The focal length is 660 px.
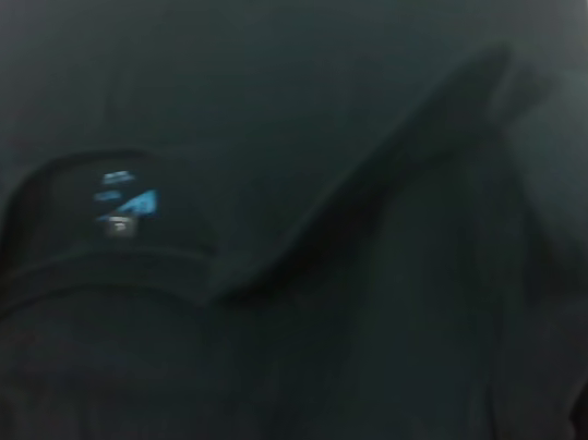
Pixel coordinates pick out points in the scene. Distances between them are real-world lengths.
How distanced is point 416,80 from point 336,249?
9.8 centimetres

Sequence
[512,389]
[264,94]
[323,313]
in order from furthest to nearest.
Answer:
[264,94], [323,313], [512,389]

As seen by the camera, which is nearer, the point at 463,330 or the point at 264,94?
the point at 463,330

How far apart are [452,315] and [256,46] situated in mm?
202

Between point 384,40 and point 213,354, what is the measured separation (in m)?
0.18

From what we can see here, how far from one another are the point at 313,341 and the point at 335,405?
29 mm

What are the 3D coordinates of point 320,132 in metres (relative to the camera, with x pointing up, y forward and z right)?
(0.044, 0.330, 0.013)

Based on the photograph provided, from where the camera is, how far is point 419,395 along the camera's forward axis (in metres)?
0.24

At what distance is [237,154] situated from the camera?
1.118 ft

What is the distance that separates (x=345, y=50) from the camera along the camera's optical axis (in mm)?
353

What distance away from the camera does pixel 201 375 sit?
278mm

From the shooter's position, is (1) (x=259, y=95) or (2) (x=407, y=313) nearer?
(2) (x=407, y=313)

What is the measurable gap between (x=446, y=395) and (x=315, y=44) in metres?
0.21

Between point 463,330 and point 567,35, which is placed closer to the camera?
point 463,330

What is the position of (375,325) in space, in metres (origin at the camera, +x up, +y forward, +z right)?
(-0.042, 0.263, 0.033)

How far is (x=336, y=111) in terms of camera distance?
334 mm

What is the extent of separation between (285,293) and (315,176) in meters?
0.06

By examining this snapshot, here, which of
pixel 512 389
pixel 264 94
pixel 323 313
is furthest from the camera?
pixel 264 94

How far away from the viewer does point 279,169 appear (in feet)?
1.07

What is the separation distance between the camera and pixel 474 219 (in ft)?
0.90

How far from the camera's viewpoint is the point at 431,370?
245mm

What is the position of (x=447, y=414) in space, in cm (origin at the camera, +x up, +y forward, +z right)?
(-7.0, 23.6, 5.5)

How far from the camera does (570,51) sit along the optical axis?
0.983ft
